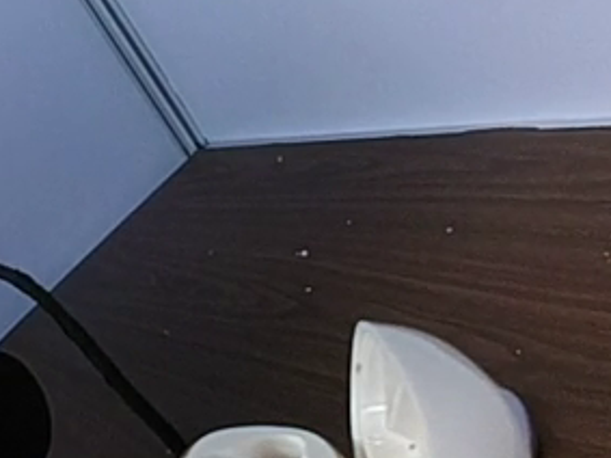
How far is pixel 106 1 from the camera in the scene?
3.041 ft

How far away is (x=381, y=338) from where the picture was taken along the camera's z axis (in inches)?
3.88

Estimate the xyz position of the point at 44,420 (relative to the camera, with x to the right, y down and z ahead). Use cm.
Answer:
(-11.4, 8.5, 30.2)

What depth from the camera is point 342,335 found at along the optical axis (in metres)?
0.529

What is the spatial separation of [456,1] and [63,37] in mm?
544

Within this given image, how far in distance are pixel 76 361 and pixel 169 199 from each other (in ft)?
0.937

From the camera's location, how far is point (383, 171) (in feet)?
2.285

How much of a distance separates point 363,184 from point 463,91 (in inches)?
5.13

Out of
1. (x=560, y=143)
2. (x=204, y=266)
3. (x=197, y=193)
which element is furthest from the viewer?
(x=197, y=193)

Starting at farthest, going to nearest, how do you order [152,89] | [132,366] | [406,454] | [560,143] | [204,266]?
1. [152,89]
2. [204,266]
3. [132,366]
4. [560,143]
5. [406,454]

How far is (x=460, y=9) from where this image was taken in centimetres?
61.7

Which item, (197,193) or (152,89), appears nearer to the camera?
(197,193)

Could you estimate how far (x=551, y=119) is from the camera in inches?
24.48

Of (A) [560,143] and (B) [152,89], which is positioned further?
(B) [152,89]

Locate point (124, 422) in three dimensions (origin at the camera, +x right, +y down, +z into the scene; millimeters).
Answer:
(-145, 157, 566)

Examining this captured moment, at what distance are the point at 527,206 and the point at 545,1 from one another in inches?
6.73

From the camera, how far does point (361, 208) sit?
2.166ft

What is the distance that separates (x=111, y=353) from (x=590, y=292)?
433mm

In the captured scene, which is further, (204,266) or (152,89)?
(152,89)

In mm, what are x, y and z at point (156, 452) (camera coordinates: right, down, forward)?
(-108, 165, 514)

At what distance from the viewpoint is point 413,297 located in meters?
0.523

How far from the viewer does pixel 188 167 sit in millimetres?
957

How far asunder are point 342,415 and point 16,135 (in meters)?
0.618
